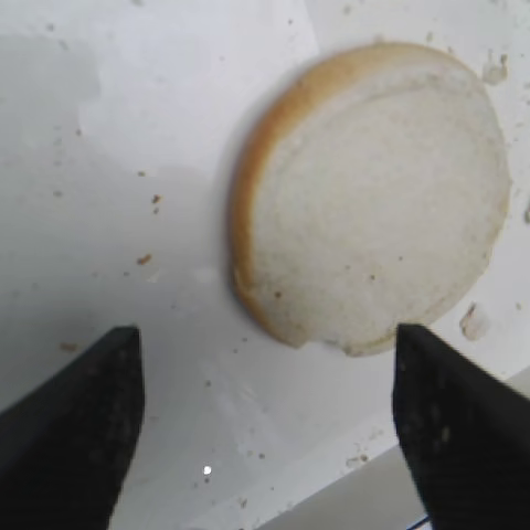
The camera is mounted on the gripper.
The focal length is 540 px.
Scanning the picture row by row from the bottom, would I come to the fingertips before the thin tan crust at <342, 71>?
Yes.

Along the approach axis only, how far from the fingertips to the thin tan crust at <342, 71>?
Something like 2 in.

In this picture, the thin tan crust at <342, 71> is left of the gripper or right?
My answer: right.

